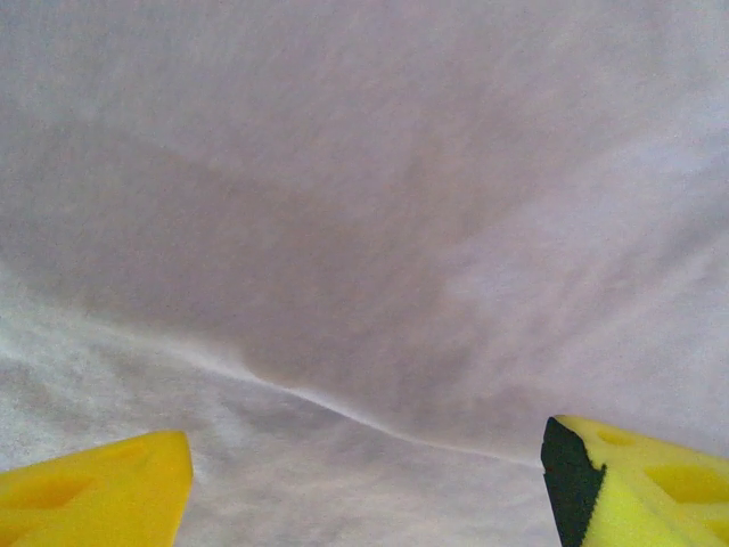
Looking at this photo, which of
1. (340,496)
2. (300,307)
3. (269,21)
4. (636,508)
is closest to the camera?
(636,508)

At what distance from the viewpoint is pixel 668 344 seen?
0.140 metres

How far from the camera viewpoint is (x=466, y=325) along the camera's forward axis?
12.2 centimetres

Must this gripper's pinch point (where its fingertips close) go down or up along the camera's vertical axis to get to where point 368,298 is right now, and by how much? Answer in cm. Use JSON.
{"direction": "up", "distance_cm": 2.9}

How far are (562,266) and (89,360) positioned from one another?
4.82 inches

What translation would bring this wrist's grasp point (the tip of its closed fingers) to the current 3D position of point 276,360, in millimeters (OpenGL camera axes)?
(-22, 13, -21)

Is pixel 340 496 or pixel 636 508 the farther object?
pixel 340 496

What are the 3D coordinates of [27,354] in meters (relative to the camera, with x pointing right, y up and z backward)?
(-0.076, -0.018, -0.101)

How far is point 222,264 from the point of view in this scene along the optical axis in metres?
0.103

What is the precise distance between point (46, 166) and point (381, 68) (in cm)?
7.2

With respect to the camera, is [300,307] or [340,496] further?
[340,496]

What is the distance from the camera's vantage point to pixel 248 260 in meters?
0.104

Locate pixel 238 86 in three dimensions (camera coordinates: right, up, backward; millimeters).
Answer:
(-25, 39, -92)

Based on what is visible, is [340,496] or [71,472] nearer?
[71,472]

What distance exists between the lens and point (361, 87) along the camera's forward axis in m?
0.097

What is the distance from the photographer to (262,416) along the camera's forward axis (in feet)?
0.390

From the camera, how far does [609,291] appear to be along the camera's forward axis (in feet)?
0.420

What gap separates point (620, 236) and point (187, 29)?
11.8 centimetres

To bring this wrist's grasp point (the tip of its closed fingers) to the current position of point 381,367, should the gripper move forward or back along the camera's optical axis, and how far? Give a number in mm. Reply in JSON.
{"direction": "forward", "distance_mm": 28}

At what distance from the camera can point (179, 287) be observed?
10.3 cm

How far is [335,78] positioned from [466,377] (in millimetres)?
86

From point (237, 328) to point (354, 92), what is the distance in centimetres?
6.1

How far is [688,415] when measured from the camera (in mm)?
152

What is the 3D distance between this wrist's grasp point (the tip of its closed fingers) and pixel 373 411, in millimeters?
32

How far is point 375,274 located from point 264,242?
0.028 meters

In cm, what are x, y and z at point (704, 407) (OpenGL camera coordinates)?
(11.9, -4.6, -15.2)

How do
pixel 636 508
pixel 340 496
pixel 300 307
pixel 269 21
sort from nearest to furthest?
pixel 636 508
pixel 269 21
pixel 300 307
pixel 340 496
